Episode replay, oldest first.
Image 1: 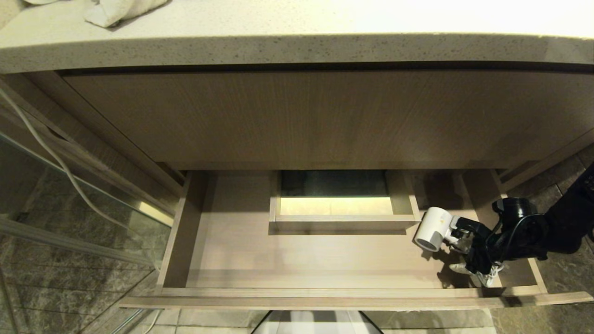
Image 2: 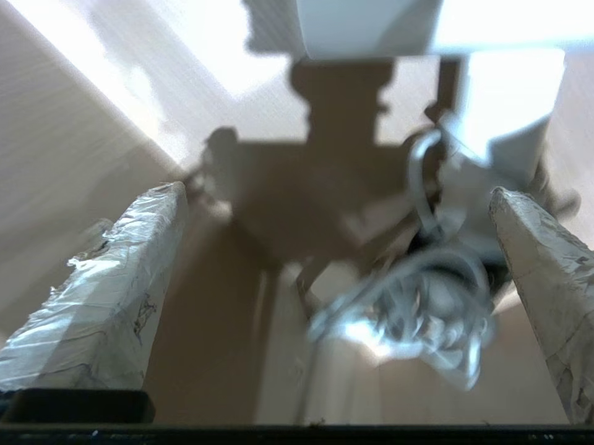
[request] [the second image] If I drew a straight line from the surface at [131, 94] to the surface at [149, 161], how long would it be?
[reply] 0.032 metres
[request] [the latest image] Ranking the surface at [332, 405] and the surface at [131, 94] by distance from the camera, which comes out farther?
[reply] the surface at [332, 405]
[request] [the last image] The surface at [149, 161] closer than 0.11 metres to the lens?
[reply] no
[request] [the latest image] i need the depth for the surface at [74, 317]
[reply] 0.074 metres
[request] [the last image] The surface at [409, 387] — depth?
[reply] 0.234 metres
